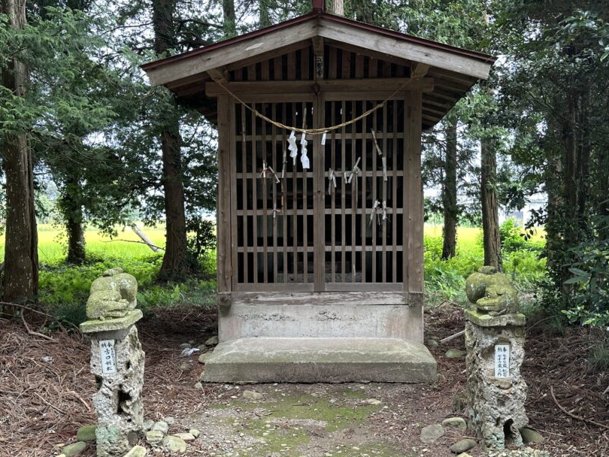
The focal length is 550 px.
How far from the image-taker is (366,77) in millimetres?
6713

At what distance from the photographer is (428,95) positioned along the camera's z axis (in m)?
7.25

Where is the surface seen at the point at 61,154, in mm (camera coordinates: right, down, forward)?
(-3329, -1010, 7623)

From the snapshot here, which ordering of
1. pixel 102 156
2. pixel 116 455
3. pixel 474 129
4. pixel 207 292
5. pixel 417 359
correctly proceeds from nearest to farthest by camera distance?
pixel 116 455 → pixel 417 359 → pixel 102 156 → pixel 474 129 → pixel 207 292

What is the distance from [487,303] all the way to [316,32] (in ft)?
11.5

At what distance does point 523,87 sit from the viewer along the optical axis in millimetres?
7758

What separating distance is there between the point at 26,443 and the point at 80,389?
3.92ft

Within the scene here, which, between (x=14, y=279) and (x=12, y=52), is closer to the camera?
(x=12, y=52)

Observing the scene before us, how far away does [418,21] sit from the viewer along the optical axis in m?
10.2

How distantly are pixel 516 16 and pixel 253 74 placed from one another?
3022mm

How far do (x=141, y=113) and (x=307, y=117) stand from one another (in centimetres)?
312

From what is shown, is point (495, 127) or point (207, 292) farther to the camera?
point (207, 292)

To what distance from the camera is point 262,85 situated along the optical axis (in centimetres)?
671

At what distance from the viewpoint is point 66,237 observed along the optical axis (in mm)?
22173

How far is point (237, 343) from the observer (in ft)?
21.4

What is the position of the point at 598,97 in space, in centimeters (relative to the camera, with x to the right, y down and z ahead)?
(371, -165, 706)

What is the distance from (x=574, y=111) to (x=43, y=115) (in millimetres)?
6570

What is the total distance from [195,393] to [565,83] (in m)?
6.00

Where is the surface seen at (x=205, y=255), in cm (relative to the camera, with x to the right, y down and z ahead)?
(-279, 76, 1561)

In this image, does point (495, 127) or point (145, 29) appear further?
point (145, 29)

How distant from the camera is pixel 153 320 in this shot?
9.12 m

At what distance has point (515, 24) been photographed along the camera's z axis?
6479 millimetres

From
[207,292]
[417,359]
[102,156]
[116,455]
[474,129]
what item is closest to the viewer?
[116,455]
